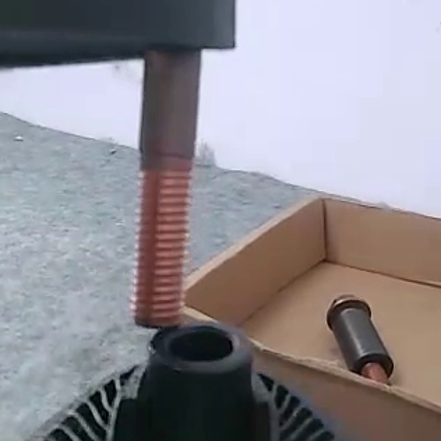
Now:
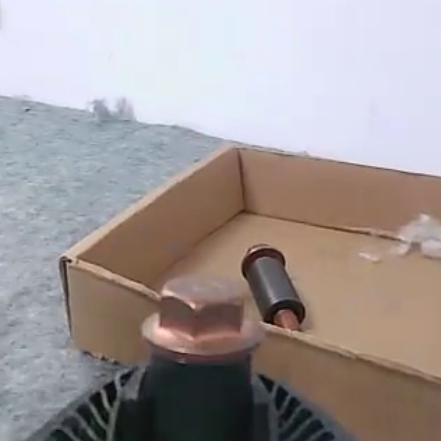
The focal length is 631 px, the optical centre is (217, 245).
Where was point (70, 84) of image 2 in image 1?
hidden
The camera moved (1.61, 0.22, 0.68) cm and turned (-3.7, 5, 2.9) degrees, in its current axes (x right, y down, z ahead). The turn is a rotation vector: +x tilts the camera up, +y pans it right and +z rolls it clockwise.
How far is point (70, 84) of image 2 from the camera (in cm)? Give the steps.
Match in image 1: hidden, so can't triangulate
Estimated depth ≈ 51.1 cm
